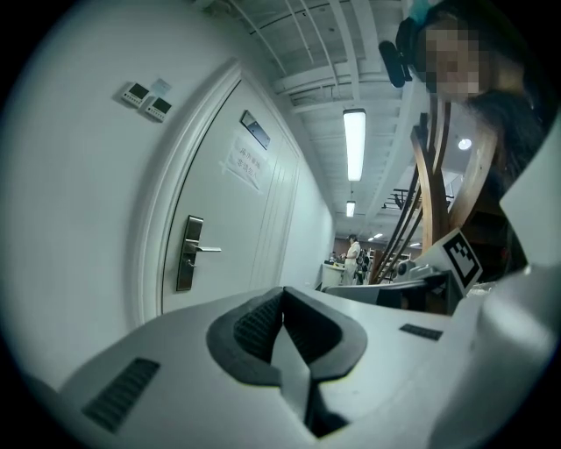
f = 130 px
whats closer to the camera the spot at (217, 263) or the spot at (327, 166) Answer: spot at (217, 263)
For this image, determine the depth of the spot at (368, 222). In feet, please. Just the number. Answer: 10.9
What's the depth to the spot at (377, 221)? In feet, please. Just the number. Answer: 10.8
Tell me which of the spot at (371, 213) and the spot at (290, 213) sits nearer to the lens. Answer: spot at (290, 213)
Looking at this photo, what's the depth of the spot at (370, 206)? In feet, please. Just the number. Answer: 9.6
